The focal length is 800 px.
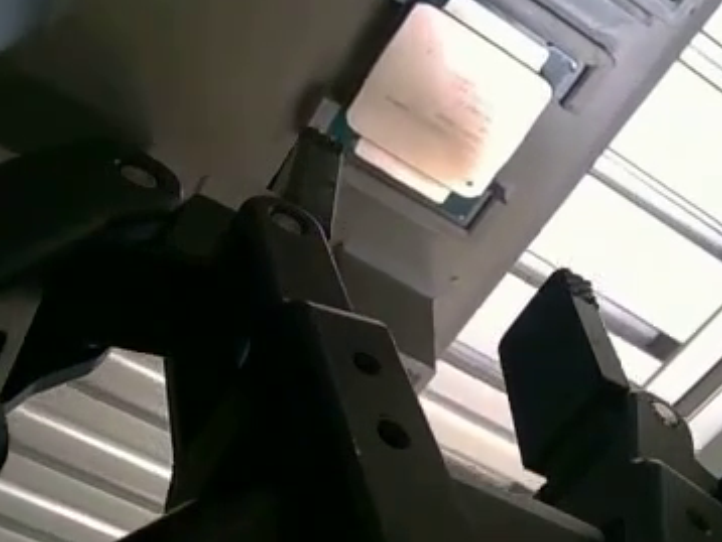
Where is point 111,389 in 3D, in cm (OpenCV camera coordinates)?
(-8.5, 4.1, 27.9)

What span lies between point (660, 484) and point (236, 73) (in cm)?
15.9

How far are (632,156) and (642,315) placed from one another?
5.6 cm

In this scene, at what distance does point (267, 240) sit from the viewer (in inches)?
4.14

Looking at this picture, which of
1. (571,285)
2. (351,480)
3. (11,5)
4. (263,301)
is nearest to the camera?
(351,480)

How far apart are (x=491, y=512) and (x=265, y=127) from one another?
0.511 ft

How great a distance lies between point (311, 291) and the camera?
0.324 feet

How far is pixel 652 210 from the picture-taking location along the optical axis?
23.7 cm

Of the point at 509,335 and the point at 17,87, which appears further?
the point at 17,87

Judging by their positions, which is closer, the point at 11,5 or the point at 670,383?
the point at 11,5

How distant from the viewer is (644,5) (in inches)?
6.95

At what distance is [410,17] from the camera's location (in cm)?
19.0

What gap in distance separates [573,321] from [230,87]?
12.1cm

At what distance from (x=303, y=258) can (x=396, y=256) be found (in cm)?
13.5

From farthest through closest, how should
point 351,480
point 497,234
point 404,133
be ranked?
1. point 497,234
2. point 404,133
3. point 351,480

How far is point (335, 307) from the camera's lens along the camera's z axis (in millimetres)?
97

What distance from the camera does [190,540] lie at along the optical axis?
0.069m

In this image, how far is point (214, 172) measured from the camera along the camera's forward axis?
22.7 centimetres

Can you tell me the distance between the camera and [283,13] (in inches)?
8.07

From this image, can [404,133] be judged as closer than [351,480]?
No

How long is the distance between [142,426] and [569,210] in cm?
16.5

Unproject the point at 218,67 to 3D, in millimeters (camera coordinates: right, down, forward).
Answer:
(-37, -54, 213)

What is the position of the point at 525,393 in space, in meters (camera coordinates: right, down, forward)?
(0.029, 0.022, 0.140)
